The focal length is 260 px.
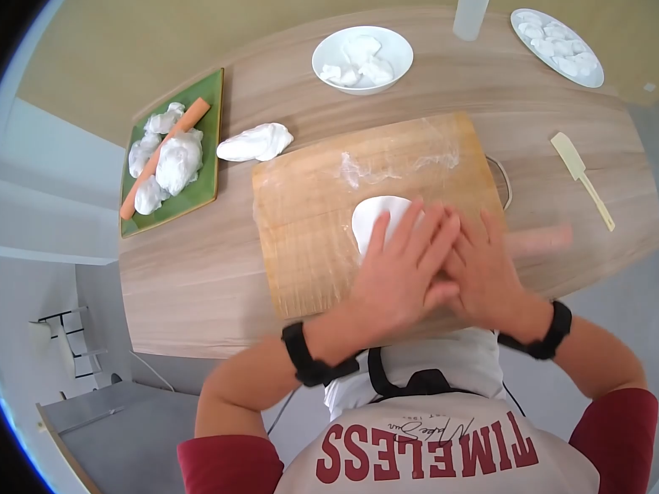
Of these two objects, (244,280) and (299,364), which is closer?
(299,364)

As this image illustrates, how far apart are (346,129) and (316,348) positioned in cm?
27.8

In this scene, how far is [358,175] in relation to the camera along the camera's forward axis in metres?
0.315

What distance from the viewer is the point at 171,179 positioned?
1.123 ft

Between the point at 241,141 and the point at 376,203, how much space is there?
21.0 centimetres

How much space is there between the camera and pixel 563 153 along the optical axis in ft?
0.832

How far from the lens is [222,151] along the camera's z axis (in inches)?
13.52

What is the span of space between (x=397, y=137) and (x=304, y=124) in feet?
0.458

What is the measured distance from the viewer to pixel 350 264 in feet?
1.015

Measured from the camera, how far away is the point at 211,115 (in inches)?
15.11

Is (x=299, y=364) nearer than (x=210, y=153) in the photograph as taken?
Yes

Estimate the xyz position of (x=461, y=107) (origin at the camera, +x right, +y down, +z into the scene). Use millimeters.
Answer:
(183, -203, 298)

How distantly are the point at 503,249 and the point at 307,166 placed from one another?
0.861 ft

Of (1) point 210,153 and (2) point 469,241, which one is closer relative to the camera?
(2) point 469,241

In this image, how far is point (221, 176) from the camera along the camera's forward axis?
0.387 metres

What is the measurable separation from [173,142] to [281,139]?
0.604 feet

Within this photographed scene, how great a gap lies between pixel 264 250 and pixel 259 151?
0.135m

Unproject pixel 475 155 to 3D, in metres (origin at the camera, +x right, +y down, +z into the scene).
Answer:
(0.188, -0.121, 0.285)

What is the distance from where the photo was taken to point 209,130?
382mm

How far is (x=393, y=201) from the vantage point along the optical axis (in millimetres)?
297

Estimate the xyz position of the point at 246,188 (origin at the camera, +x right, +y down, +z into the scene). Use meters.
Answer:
(-0.122, -0.084, 0.357)
